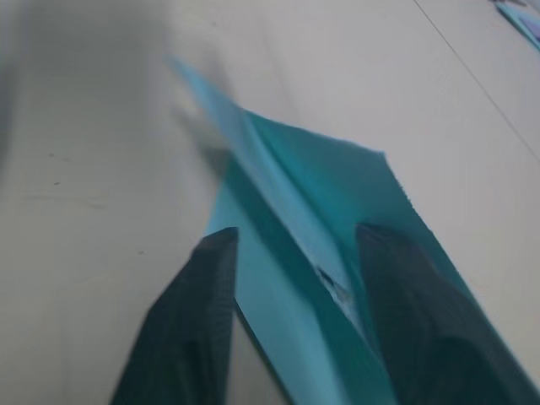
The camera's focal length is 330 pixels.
(1) Which of these two is further from the camera: the point at (x=223, y=234), the point at (x=269, y=89)?
A: the point at (x=223, y=234)
B: the point at (x=269, y=89)
Solution: B
(2) Work out how far the point at (x=169, y=250) is from the camera's viewpoint.
A: 10.5 centimetres
B: 5.1 centimetres
Solution: A
(3) I'd like to know the distance between the point at (x=216, y=18) and the point at (x=283, y=304).
A: 23.4 centimetres
B: 16.4 centimetres
Solution: B
(4) Where along the depth axis is the point at (x=109, y=278), counting from the camera?
A: 69.6 centimetres
B: 35.7 centimetres
C: 18.3 centimetres
D: 9.4 centimetres
Solution: D
(5) Which of these two is further from the camera: the point at (x=216, y=18), the point at (x=113, y=257)?
A: the point at (x=113, y=257)
B: the point at (x=216, y=18)
Solution: B
(6) How far away does the point at (x=283, y=304) sit from the point where this was shot?
A: 18.3 centimetres
B: 10.4 centimetres
Solution: B
(7) what is distance between the point at (x=113, y=257) and the point at (x=223, y=234)
A: 5.8 centimetres
B: 3.6 centimetres
C: 2.3 centimetres
D: 9.3 centimetres
Solution: B
(8) distance the point at (x=169, y=250) and the point at (x=269, y=89)
A: 6.1 centimetres
B: 3.5 centimetres
C: 10.5 centimetres
D: 2.0 centimetres
Solution: C
